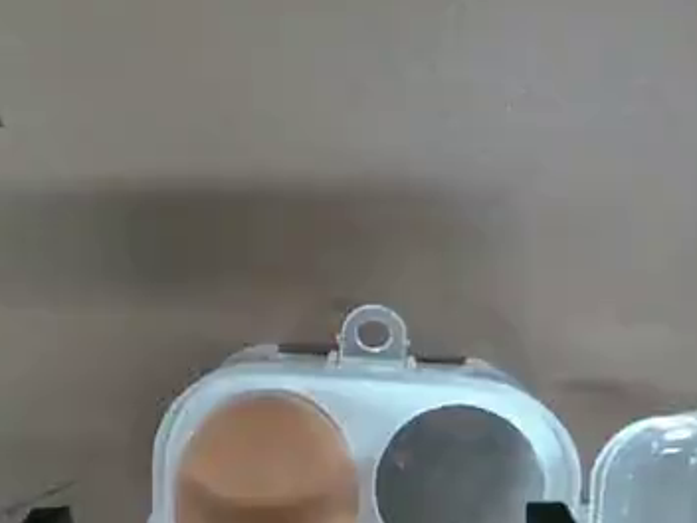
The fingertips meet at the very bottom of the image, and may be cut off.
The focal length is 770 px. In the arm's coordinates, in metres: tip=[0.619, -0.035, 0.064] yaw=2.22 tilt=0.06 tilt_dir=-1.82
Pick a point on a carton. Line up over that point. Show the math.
Carton: pixel (369, 355)
Where the gripper would land: (313, 480)
Offset right in the picture ≈ 0.012 m
Offset up in the picture ≈ 0.025 m
Picture right, in the arm's axes = (cos(yaw), sin(yaw)) = (cos(2.22), sin(2.22)) = (-0.605, 0.797)
Picture up, in the arm's axes = (-sin(yaw), cos(yaw)) = (-0.797, -0.605)
Move = offset right × picture right + offset up × picture up = 0.012 × (-0.605, 0.797) + 0.025 × (-0.797, -0.605) = (-0.027, -0.006) m
Target = tip + move = (0.619, -0.035) + (-0.027, -0.006) = (0.592, -0.041) m
Distance to move = √((-0.027)² + (-0.006)²) = 0.028 m
Lined up to begin with (within 0.02 m)? 0.028 ≥ 0.02, so no
